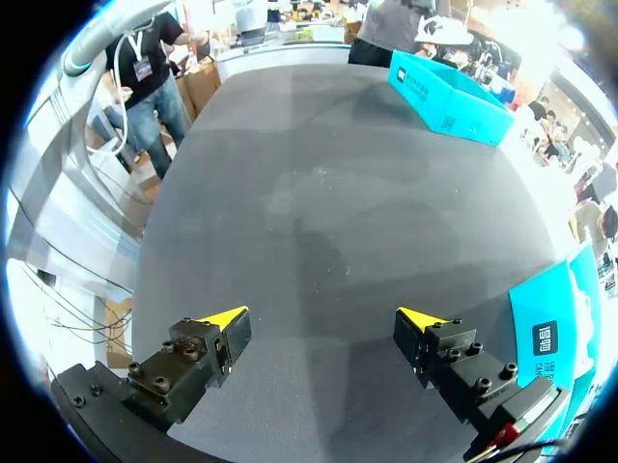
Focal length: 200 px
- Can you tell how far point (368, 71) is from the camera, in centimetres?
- 62.1 cm, roughly.
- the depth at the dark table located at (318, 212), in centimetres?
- It's 29.5 cm away.
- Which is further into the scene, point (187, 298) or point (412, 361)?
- It would be point (187, 298).
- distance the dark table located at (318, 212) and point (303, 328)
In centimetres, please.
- Approximately 16.2 cm.
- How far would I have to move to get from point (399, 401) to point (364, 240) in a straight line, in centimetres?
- I get 22.7 cm.
